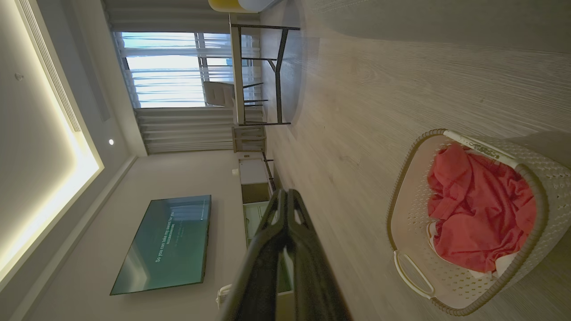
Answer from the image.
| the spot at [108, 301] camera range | 75.7 in |
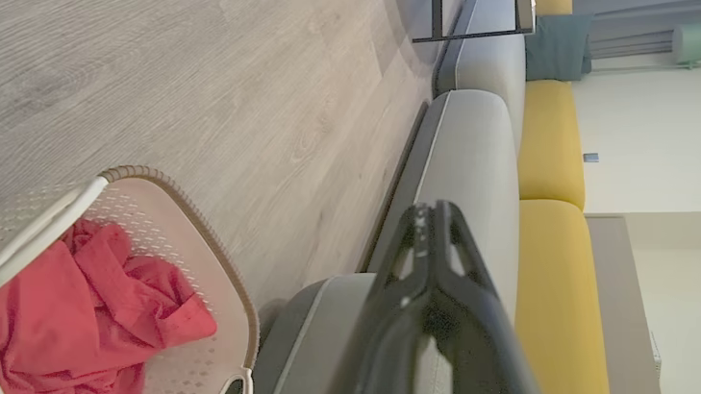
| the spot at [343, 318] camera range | 29.9 in |
